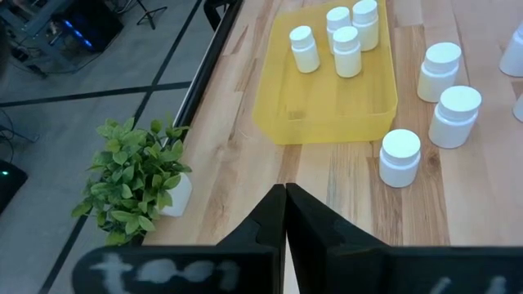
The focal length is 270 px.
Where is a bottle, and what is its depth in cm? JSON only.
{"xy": [456, 109], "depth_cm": 27.1}
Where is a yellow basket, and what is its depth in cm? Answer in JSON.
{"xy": [319, 107], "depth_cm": 42.3}
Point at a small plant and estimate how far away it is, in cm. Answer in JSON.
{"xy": [139, 167], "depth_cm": 32.3}
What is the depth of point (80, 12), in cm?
240.8
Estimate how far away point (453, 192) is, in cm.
29.6
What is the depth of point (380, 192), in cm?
32.2
